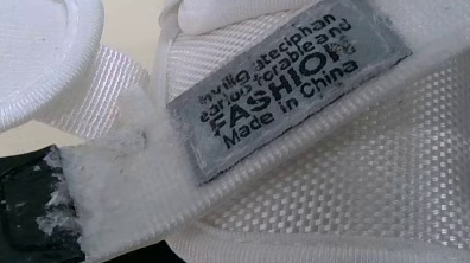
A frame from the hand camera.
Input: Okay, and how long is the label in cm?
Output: Approximately 3.7 cm.
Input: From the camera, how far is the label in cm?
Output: Approximately 7.3 cm.
